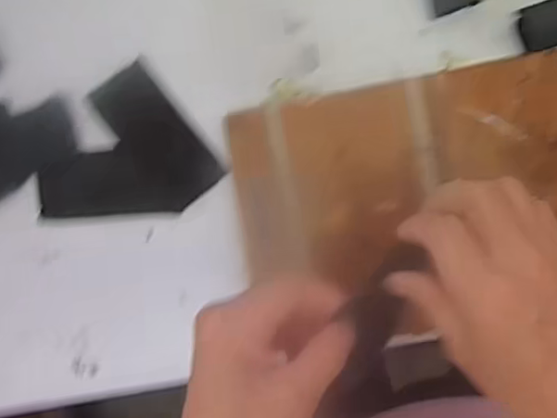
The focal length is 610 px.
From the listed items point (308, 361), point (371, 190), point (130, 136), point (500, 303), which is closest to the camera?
point (500, 303)

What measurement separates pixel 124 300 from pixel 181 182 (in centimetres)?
10.2

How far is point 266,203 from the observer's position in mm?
444

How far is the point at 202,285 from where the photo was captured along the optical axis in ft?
1.505

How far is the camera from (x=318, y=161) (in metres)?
0.438

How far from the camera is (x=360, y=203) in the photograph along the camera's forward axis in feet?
1.408

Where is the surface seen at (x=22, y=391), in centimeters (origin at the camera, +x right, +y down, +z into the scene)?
(-20.4, 14.7, 49.2)

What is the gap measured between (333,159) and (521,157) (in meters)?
0.130

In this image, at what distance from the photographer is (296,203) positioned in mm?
440

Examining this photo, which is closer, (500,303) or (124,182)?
(500,303)

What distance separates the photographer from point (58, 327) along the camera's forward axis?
0.484 m

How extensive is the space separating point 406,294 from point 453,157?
15.5 cm

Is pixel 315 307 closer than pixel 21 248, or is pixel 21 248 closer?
pixel 315 307

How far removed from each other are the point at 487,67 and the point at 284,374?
266mm

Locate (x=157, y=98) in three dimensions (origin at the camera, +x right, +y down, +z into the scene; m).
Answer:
(-0.092, -0.084, 0.473)

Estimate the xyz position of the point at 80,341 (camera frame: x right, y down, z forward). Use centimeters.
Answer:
(-15.5, 10.5, 48.1)

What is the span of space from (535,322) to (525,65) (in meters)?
0.227

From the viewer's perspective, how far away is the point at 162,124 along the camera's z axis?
47.1 centimetres

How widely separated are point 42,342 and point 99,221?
10.7 centimetres

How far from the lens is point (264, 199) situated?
17.50 inches

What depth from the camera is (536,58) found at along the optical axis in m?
0.410

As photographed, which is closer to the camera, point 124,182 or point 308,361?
point 308,361

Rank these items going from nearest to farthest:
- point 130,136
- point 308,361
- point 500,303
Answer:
point 500,303 → point 308,361 → point 130,136
